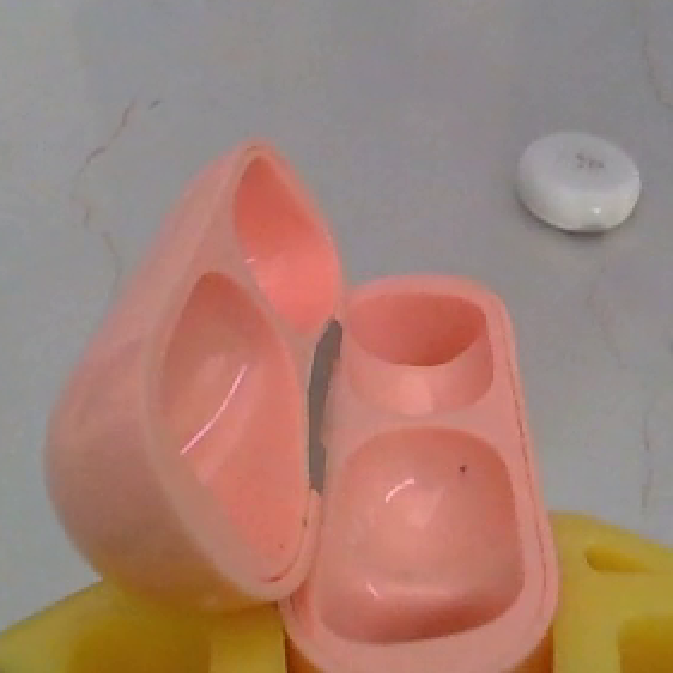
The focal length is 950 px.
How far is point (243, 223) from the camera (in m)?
0.09
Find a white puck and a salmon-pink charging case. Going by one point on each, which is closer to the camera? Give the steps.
White puck: at (578, 180), depth ≈ 36.9 cm
Salmon-pink charging case: at (413, 576), depth ≈ 7.3 cm
Compare the depths: 7.3 < 36.9
Closer: salmon-pink charging case
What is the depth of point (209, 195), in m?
0.09
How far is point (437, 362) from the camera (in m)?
0.10
